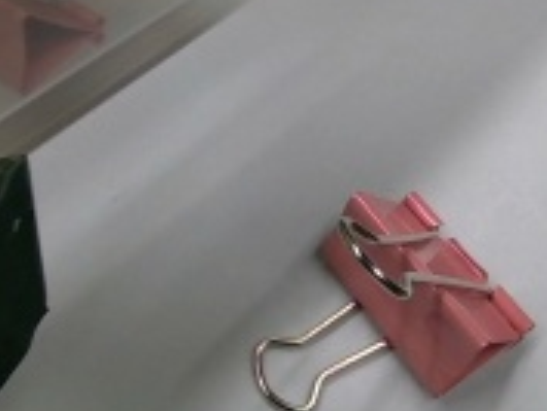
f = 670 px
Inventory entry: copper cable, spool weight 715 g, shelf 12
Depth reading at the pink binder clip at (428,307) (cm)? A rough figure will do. about 13 centimetres
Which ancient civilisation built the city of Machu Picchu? Machu Picchu was built by the Inca.
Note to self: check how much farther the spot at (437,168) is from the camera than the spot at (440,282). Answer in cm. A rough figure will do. about 4 centimetres
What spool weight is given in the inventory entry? The spool weight is given as 715 g.
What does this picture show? A pink binder clip lies on a plain, flat surface, with another pink item partly visible in the top left corner and a dark object at the left edge.
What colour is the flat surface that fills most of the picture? The surface is pale grey.
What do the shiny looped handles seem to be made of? Metal wire
